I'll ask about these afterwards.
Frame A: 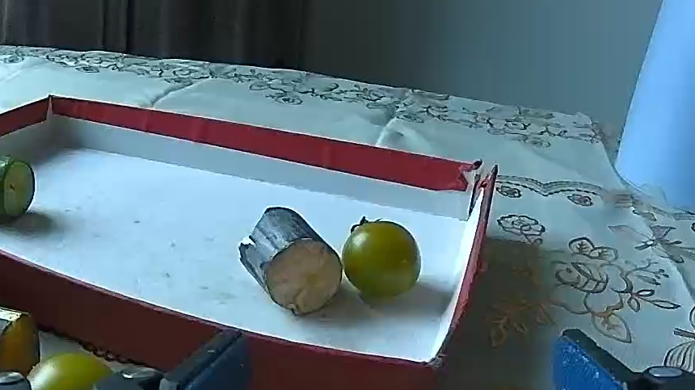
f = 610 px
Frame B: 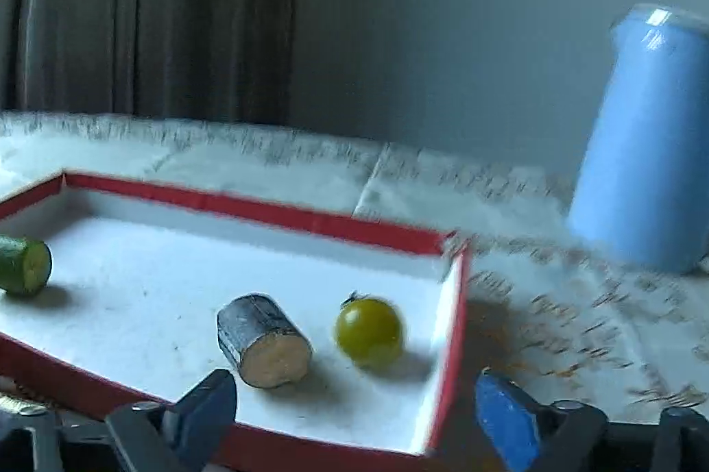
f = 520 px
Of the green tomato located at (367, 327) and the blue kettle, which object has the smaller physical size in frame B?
The green tomato.
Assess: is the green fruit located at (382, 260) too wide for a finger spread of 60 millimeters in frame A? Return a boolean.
False
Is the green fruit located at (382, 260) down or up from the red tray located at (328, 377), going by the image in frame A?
Up.
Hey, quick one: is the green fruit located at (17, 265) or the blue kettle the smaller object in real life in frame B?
The green fruit.
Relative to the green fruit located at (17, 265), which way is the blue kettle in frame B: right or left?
Right.
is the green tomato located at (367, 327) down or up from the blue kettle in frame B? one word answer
Down.
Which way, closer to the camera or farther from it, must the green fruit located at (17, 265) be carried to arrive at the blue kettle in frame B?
Farther.
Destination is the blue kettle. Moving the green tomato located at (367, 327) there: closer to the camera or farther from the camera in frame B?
Farther.
